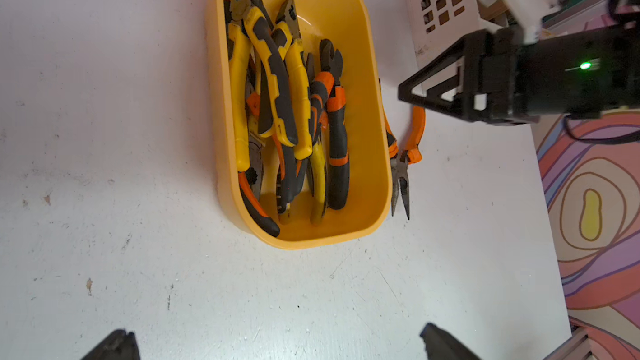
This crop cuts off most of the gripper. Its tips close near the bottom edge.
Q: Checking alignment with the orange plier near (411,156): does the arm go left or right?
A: Right.
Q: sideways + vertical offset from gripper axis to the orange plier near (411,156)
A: Right: 17.1 cm / down: 6.4 cm.
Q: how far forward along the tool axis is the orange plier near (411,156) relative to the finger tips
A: 28.9 cm.
